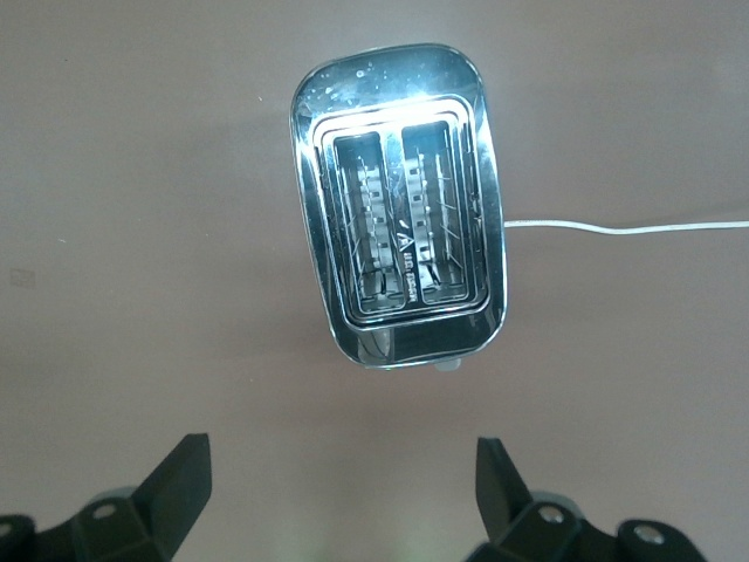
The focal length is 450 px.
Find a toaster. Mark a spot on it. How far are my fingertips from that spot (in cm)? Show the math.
Where the fingertips would meet: pixel (347, 447), depth: about 16.4 cm
Toaster: pixel (398, 198), depth: about 35.6 cm
Forward = object depth - fingertip depth = 35.6 - 16.4 = 19.2 cm
Right of the fingertips: about 2.7 cm
Down from the fingertips: about -12.6 cm
Straight-line distance = sqrt(forward^2 + right^2 + down^2) = sqrt(19.2^2 + 2.7^2 + (-12.6)^2) = 23.1 cm
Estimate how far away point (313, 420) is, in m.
0.592
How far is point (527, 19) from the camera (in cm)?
48.7
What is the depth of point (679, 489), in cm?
61.7
